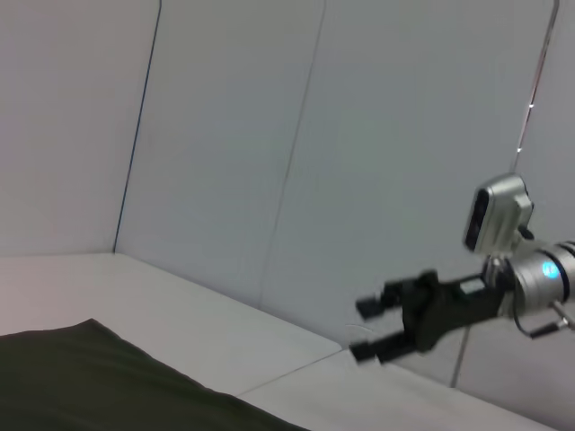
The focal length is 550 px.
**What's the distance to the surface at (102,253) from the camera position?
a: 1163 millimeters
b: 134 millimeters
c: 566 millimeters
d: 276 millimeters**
a

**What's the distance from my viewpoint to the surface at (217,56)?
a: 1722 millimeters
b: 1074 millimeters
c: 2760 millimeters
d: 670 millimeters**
b

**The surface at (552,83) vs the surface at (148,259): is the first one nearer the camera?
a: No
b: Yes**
b

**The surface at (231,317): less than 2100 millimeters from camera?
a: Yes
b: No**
a

